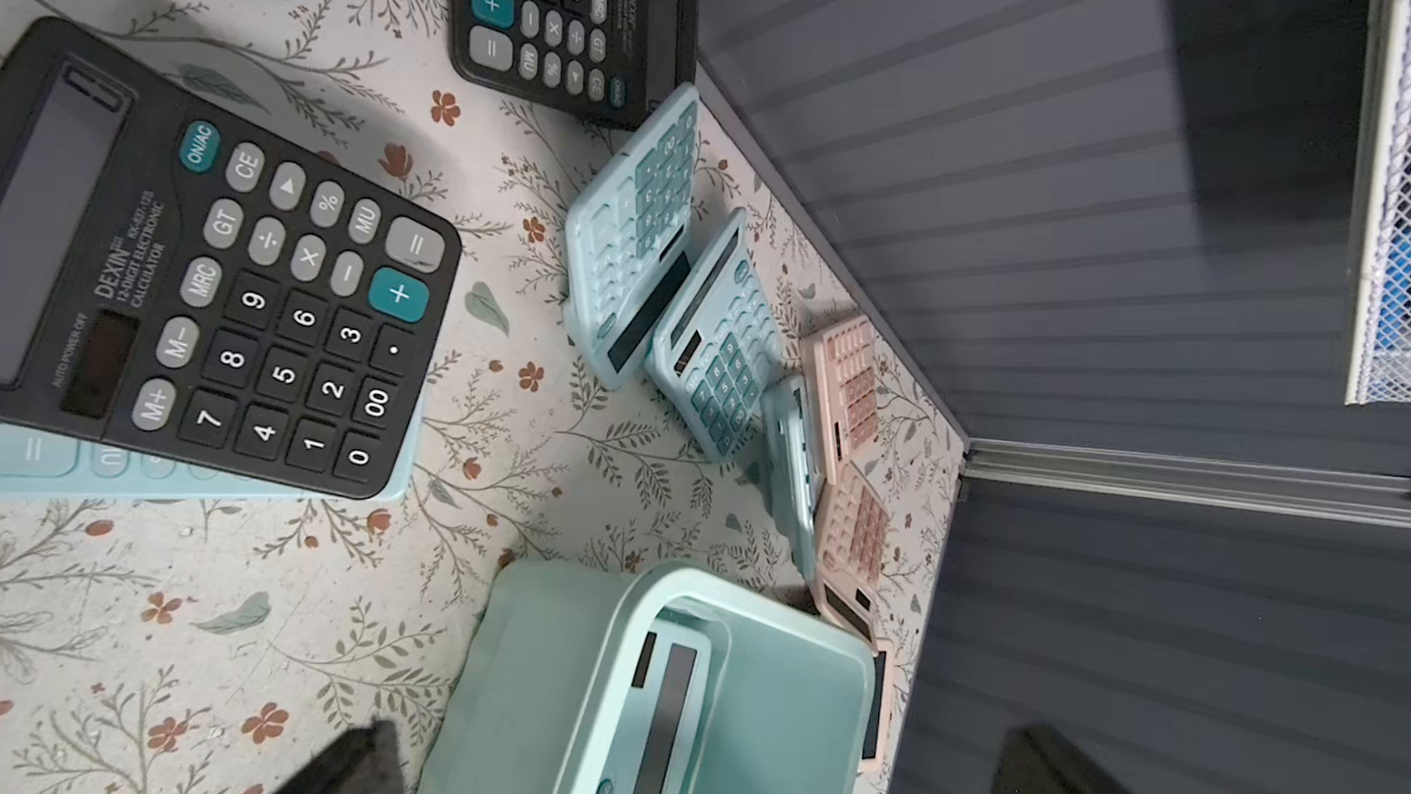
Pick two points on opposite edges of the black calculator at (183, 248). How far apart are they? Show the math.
True size ≈ 11.7 cm
Edges: (130, 450), (220, 108)
Apparent size = √((220 - 130)² + (450 - 108)²) = 354 px
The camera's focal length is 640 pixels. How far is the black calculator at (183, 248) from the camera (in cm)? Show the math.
Distance from the camera = focal length × true size / apparent size = 640 × 11.7 / 354 = 21.2 cm
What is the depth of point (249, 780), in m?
0.285
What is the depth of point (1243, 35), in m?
0.341
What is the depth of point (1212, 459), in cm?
70.2
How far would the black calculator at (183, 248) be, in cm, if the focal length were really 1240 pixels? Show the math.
Distance from the camera = focal length × true size / apparent size = 1240 × 11.7 / 354 = 41.0 cm
